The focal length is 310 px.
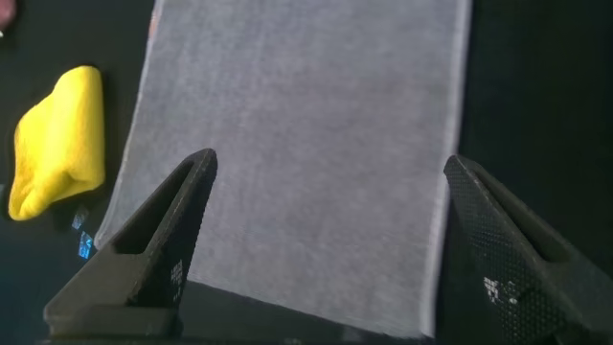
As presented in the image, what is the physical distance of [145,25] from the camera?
377mm

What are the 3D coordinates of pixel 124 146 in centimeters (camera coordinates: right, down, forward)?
(-20.4, -3.4, 35.0)

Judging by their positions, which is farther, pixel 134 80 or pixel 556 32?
pixel 134 80

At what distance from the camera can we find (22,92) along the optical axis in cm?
47.2

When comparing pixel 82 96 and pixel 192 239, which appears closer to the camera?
pixel 192 239

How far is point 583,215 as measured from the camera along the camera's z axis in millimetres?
175

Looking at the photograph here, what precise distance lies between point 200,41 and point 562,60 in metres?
0.308

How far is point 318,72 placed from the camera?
0.258 m

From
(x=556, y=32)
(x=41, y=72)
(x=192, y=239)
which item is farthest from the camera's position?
(x=41, y=72)

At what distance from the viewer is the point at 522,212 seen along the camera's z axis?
89 mm

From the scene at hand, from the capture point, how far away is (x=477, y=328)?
0.186 metres

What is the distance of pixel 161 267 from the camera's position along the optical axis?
7.8 cm

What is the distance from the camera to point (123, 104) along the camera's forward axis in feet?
1.198

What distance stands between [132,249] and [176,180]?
1.08 inches

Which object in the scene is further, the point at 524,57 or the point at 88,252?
the point at 88,252

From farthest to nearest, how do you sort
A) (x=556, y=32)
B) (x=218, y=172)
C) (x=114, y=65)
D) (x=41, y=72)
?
(x=41, y=72) → (x=114, y=65) → (x=218, y=172) → (x=556, y=32)

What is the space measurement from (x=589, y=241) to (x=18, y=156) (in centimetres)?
53.8

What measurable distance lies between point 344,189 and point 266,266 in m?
0.087

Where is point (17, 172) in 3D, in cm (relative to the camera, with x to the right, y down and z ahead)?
(-33.7, -0.4, 36.1)

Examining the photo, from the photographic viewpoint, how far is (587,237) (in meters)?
0.172

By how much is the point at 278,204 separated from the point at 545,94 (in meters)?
0.196

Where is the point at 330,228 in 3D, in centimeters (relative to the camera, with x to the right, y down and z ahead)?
(2.0, 3.9, 23.0)

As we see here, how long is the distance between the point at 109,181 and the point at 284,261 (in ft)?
0.792
